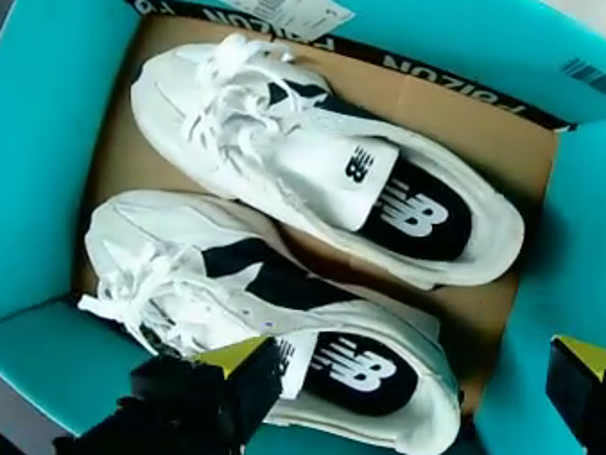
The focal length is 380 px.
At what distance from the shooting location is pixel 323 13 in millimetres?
209

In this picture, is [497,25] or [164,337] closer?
[497,25]

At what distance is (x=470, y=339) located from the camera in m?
0.277

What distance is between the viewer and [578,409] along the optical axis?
7.1 cm

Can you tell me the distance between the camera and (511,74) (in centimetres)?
19.3

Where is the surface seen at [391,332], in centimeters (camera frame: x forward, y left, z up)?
(20.5, -4.8, -6.0)

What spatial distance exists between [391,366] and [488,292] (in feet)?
0.339

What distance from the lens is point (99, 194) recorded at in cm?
31.4

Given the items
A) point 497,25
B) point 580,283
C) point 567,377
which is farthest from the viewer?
point 580,283

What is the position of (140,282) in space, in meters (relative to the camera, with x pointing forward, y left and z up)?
(0.211, 0.100, -0.033)

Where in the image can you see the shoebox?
(13, 158)

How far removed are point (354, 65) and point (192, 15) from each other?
15.1cm

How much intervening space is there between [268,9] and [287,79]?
0.073m

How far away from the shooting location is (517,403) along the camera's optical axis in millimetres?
217

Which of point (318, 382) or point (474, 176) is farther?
point (318, 382)

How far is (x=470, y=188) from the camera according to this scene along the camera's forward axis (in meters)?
0.192

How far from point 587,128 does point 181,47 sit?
30.3 centimetres

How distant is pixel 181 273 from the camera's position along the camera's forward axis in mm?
217
